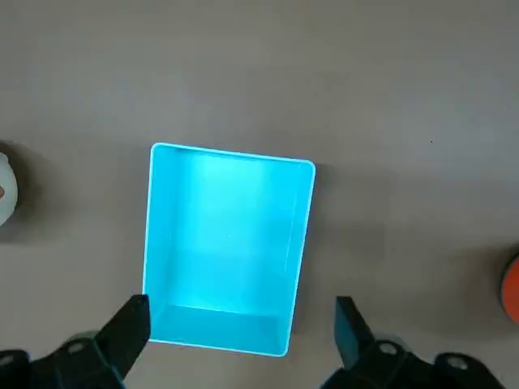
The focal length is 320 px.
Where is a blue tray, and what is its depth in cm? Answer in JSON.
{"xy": [225, 224], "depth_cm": 57.3}
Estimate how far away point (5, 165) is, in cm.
52.5
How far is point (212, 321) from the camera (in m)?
0.569
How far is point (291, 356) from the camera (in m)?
0.619
